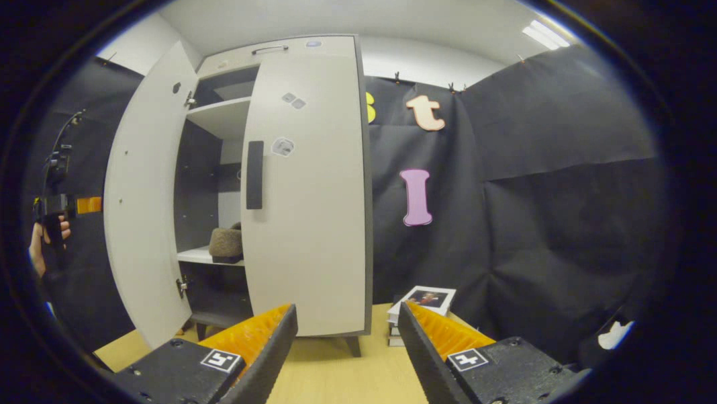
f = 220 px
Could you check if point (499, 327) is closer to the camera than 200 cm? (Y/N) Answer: Y.
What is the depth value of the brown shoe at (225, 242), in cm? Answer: 36.8 cm.
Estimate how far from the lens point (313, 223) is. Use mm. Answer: Around 412 mm.
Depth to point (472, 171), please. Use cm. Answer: I'd say 102.7 cm.
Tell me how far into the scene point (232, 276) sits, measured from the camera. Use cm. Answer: About 61.9 cm.
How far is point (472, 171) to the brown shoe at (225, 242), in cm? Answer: It comes to 113.3 cm.
